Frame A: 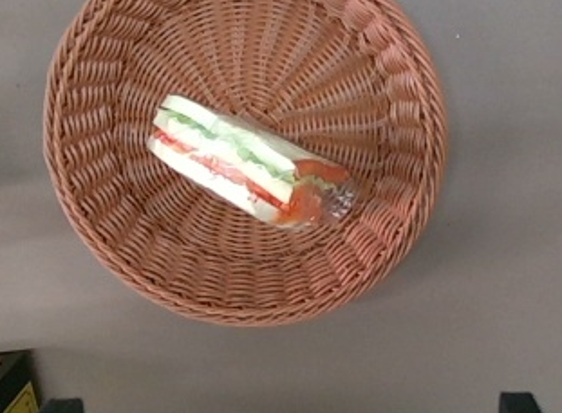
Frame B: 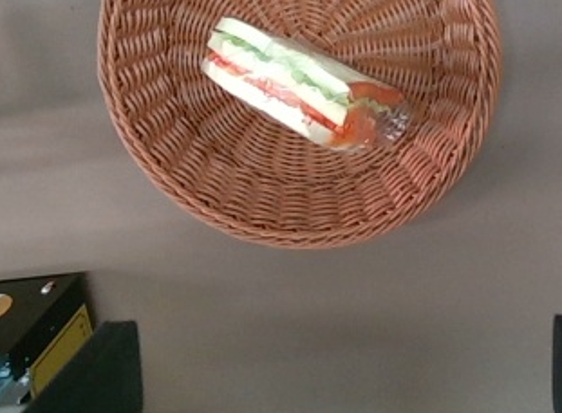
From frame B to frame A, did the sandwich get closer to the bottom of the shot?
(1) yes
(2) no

1

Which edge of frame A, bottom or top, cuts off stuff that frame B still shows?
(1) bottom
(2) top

1

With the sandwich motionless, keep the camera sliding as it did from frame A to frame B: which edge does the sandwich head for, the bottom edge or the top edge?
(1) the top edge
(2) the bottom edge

1

